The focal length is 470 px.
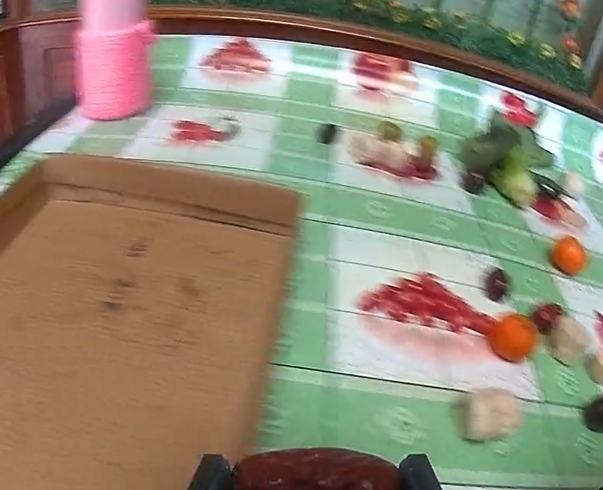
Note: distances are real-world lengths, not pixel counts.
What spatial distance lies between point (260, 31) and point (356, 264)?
1025 mm

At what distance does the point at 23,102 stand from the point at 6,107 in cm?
6.0

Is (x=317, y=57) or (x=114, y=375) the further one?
(x=317, y=57)

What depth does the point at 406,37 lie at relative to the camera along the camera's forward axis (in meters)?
1.214

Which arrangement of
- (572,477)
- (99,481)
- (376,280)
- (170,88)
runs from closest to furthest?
(99,481), (572,477), (376,280), (170,88)

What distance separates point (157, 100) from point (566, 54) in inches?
51.14

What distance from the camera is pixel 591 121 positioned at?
1.905 ft

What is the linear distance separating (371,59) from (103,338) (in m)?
0.498

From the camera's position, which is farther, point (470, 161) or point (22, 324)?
point (470, 161)

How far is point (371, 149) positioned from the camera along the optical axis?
442 millimetres

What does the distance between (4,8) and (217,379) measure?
1521 mm

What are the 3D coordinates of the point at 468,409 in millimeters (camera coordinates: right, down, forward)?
(85, 81, 215)

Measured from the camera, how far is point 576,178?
501 millimetres

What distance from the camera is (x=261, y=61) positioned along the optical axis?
1.923 ft

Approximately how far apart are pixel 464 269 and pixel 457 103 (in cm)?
34.1

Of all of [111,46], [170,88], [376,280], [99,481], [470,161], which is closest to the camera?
[99,481]

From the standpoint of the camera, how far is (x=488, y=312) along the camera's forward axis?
304 millimetres

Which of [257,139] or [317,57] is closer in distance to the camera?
[257,139]

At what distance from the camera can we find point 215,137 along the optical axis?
450mm

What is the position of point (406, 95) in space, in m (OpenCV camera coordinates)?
(0.135, -0.203, 0.592)

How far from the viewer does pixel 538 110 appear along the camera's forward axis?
23.00 inches

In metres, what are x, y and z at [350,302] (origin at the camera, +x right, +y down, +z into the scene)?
(0.030, 0.035, 0.288)

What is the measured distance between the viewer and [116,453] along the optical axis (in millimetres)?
180
